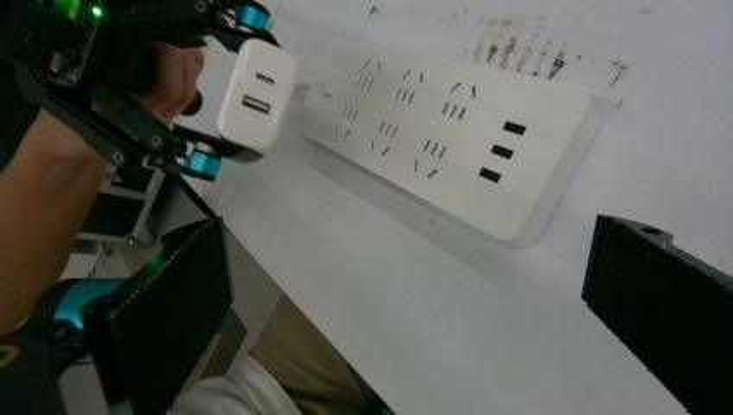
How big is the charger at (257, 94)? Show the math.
Real span ~ 4.7 cm
Endpoints: (241, 144), (274, 46)
Span in the image = sqrt((274 - 241)**2 + (144 - 46)**2) = 103 px
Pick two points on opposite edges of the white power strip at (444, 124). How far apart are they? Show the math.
Real span ~ 8.4 cm
Endpoints: (409, 189), (476, 66)
Span in the image = sqrt((476 - 409)**2 + (189 - 66)**2) = 140 px
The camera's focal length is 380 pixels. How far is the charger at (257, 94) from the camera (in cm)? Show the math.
Distance from the camera = focal length * real span / span in the image = 380 * 4.7 / 103 = 17.3 cm
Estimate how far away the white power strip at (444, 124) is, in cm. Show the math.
Distance from the camera = focal length * real span / span in the image = 380 * 8.4 / 140 = 22.8 cm
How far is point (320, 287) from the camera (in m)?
0.306
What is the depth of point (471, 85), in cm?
22.3
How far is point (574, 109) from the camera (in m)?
0.184
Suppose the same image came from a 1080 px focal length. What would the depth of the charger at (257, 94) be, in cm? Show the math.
Distance from the camera = focal length * real span / span in the image = 1080 * 4.7 / 103 = 49.3 cm
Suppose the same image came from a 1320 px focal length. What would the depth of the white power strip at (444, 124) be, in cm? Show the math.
Distance from the camera = focal length * real span / span in the image = 1320 * 8.4 / 140 = 79.2 cm
